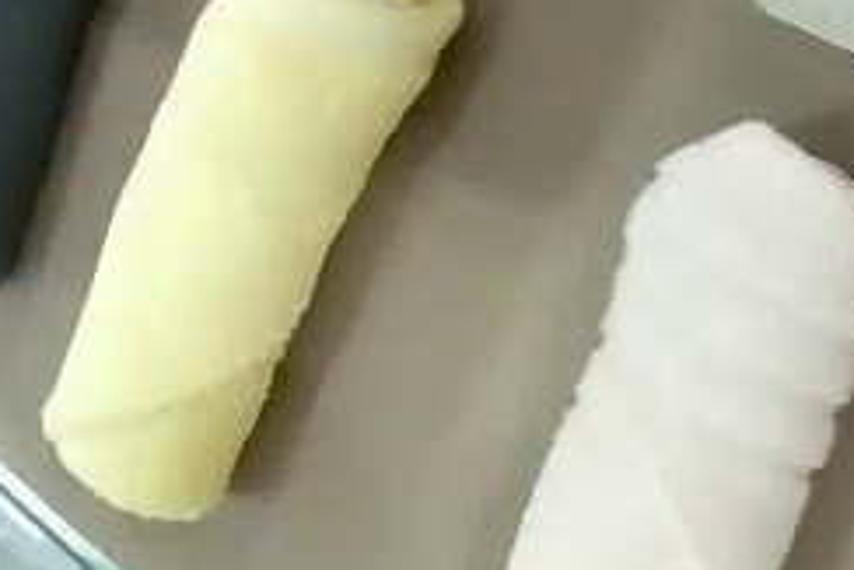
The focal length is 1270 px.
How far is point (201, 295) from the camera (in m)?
0.420
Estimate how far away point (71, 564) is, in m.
0.747
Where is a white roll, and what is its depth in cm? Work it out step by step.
Pixel: (757, 271)
Opposite edges: (554, 450), (789, 541)
Apparent size = √((789 - 554)² + (541 - 450)²) = 252 px
Physical size ≈ 7.1 cm
Depth = focal length · physical size / apparent size = 1270 · 7.1 / 252 = 35.8 cm
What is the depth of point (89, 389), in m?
0.432
